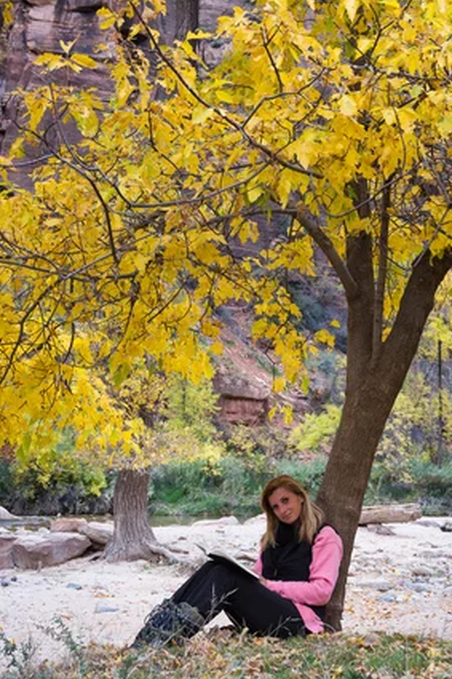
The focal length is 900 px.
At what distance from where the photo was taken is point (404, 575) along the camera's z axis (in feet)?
38.3

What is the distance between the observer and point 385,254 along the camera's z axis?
16.0 ft

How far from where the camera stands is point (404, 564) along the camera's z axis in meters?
12.6

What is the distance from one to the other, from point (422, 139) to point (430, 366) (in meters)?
28.3

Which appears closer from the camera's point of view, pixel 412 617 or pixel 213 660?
pixel 213 660

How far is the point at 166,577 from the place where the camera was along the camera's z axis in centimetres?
1096

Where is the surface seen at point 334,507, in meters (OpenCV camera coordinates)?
(0.66, 1.02, 5.43)

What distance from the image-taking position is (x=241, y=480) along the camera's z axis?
25.5 m

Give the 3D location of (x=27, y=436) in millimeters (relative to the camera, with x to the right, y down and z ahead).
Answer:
(-931, 458, 4214)

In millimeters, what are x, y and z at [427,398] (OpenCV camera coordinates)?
(6196, 1822, 27631)

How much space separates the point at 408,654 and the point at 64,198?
265 centimetres

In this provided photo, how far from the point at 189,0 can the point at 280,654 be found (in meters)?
5.81

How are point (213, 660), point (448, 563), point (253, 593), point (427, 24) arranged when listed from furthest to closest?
point (448, 563) → point (253, 593) → point (213, 660) → point (427, 24)

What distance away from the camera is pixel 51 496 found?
23179 mm

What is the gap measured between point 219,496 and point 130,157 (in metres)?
20.6

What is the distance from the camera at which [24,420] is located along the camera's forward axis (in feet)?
14.2

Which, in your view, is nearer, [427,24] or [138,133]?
[427,24]

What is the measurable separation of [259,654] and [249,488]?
2214 centimetres

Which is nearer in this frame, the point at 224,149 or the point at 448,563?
the point at 224,149

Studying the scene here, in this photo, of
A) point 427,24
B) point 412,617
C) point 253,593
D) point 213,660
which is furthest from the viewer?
point 412,617

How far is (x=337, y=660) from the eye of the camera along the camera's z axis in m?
4.06

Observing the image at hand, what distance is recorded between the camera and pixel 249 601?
4.79 m

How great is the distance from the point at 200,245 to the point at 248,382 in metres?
28.1
